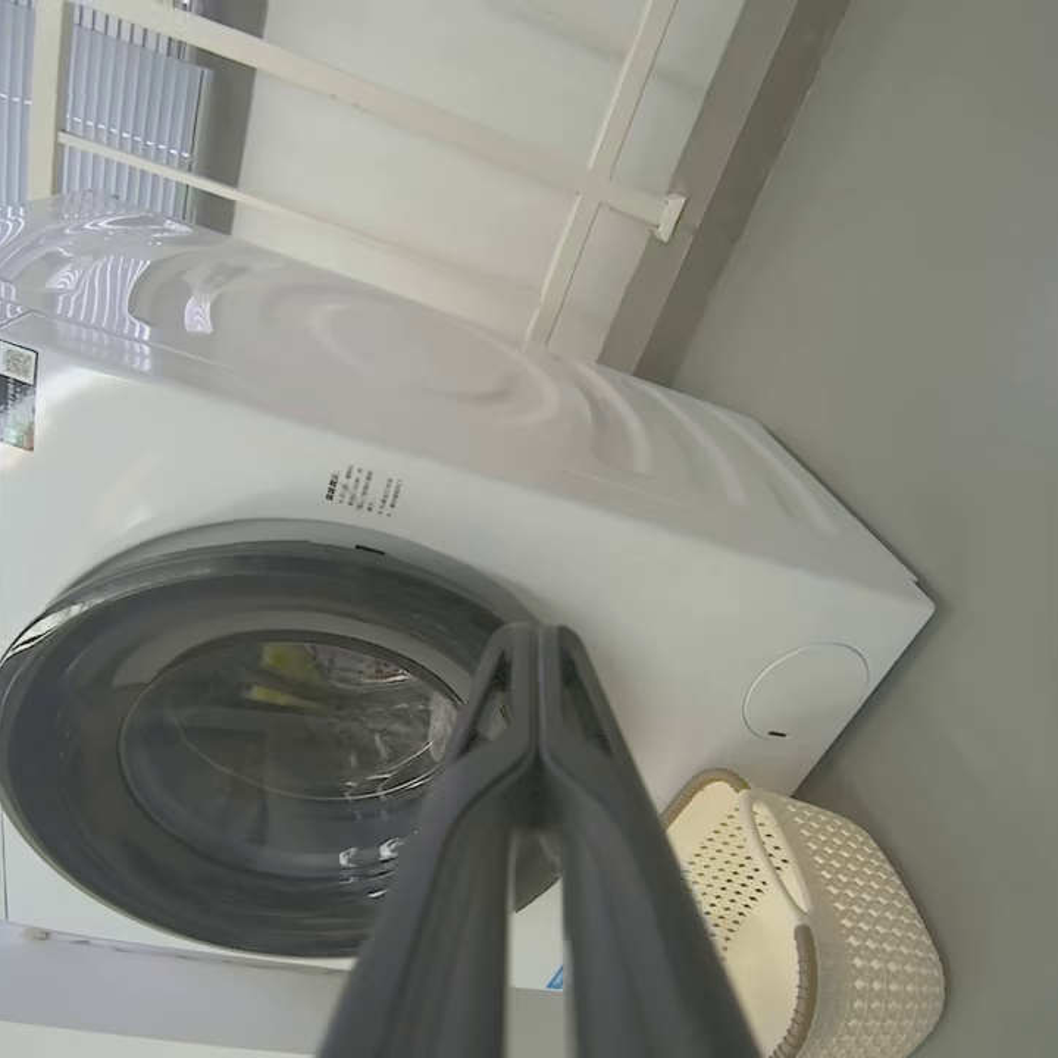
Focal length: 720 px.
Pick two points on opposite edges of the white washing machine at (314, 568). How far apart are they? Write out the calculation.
Physical span ≈ 60.0 cm
Endpoints: (190, 950), (403, 300)
Span in the image = √((403 − 190)² + (950 − 300)²) = 684 px
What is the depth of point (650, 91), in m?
1.135
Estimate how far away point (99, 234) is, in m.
0.578
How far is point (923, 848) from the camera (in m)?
0.522
